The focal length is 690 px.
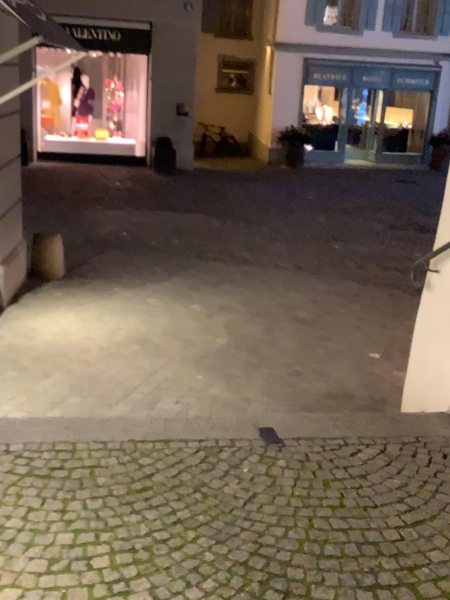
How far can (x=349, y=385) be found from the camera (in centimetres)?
458

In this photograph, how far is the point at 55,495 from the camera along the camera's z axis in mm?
2457

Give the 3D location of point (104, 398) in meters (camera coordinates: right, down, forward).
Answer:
(-0.72, 0.58, 4.19)

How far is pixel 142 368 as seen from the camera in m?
4.65

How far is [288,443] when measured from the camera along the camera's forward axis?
2.96 meters

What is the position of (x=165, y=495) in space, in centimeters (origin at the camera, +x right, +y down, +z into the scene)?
(-21, 69, 250)

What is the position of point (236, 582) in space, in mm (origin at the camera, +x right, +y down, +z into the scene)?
(33, 799, 2035)

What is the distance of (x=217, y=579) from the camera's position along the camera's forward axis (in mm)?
2047

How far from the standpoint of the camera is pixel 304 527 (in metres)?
2.33

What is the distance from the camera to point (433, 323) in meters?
3.71

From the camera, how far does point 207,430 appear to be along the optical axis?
3033mm

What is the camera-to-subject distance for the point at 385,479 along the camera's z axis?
268 centimetres
